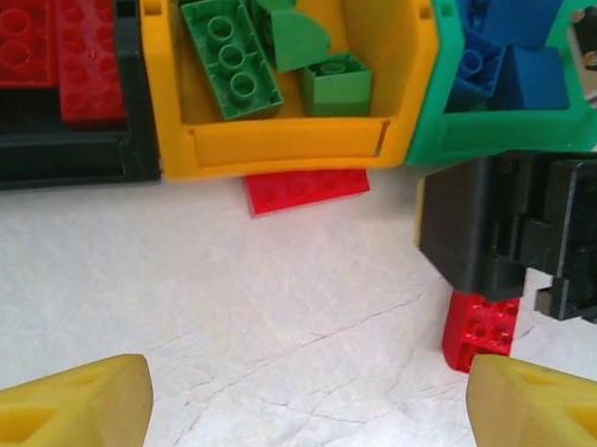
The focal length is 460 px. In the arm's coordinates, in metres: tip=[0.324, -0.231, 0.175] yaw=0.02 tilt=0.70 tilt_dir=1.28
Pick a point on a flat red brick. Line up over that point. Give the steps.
Flat red brick: at (304, 188)
Where the gripper would land: (234, 334)
Gap right in the picture ≈ 0.031 m
Gap up in the picture ≈ 0.073 m
Picture right, in the arm's axes = (cos(yaw), sin(yaw)) = (cos(0.02), sin(0.02)) = (1.000, 0.020)
Picture up, in the arm's axes = (-sin(yaw), cos(yaw)) = (-0.020, 1.000)
Move = gap right × picture right + gap up × picture up = 0.031 × (1.000, 0.020) + 0.073 × (-0.020, 1.000) = (0.030, 0.074) m
Target = tip + move = (0.324, -0.231) + (0.030, 0.074) = (0.354, -0.157) m
Length of the move = √(0.030² + 0.074²) = 0.080 m
Lined up before moving (within 0.02 m)? 0.080 ≥ 0.02, so no
